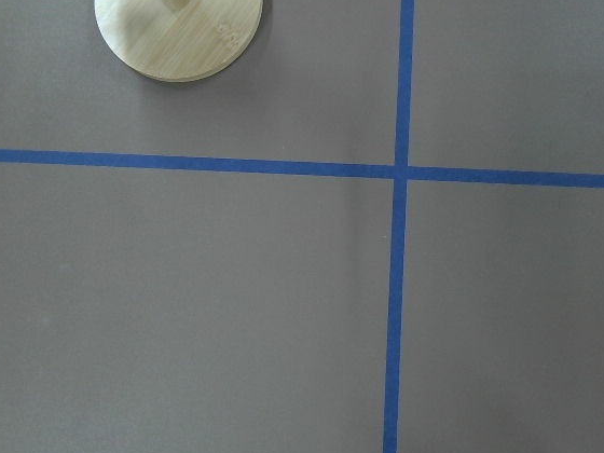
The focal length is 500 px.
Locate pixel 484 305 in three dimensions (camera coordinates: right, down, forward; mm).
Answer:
(135, 58, 365)

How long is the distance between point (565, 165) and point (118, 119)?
34.1 cm

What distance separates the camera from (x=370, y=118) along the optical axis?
14.92 inches

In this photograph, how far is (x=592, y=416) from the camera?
1.166ft

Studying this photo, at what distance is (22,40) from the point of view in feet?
1.316

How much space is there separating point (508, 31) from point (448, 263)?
18.2cm

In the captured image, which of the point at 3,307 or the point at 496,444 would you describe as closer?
the point at 496,444

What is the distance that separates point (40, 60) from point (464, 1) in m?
0.332

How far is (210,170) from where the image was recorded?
15.15 inches

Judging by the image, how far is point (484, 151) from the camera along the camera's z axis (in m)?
0.372

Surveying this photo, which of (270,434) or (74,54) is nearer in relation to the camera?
(270,434)

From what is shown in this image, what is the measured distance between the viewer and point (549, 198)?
1.203ft

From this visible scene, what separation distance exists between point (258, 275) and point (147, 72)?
173 mm

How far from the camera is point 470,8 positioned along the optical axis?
37.9cm

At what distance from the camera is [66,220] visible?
1.280 feet

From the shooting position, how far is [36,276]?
38.9cm

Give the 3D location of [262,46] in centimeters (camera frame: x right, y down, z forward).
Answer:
(-3.0, -13.8, 38.8)

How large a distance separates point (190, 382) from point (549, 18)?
0.385 meters

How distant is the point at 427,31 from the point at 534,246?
18.0 centimetres

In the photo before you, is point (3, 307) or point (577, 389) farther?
point (3, 307)

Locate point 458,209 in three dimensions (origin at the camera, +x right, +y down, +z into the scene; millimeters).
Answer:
(117, -12, 371)
